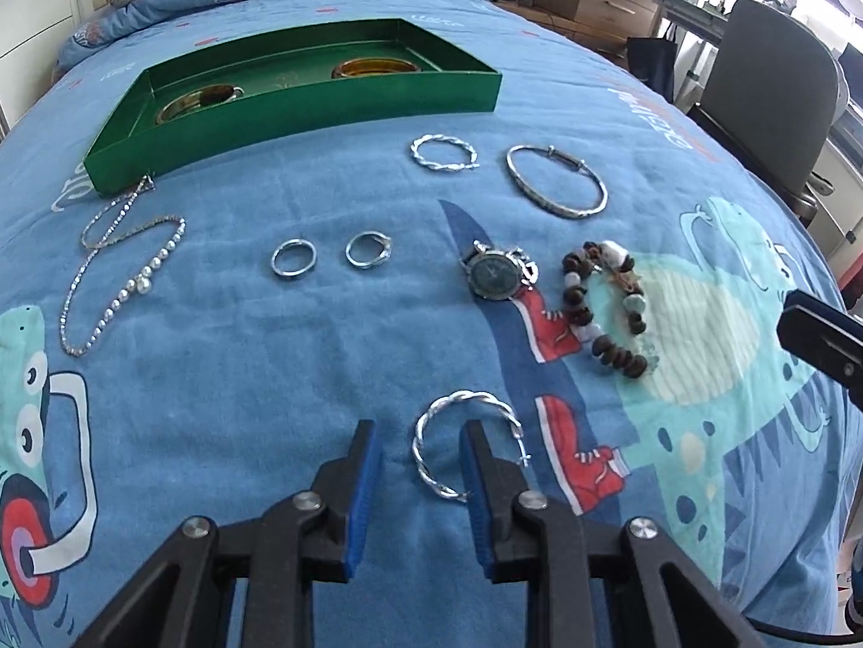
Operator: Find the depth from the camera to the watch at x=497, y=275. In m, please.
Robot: The depth is 0.152 m.
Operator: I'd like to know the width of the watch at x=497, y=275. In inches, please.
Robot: About 0.8 in.
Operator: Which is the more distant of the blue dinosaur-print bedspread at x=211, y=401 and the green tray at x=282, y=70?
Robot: The more distant is the green tray.
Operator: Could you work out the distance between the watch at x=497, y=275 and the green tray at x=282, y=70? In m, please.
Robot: The distance is about 0.309 m.
